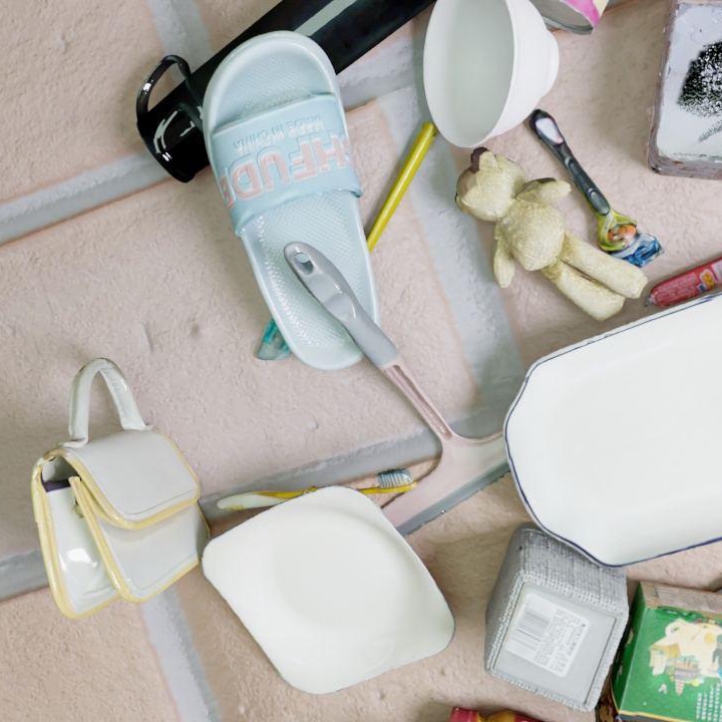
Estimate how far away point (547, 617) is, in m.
0.61
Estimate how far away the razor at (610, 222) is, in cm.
67.9
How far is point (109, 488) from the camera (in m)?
0.65
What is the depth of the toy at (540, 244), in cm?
66.7
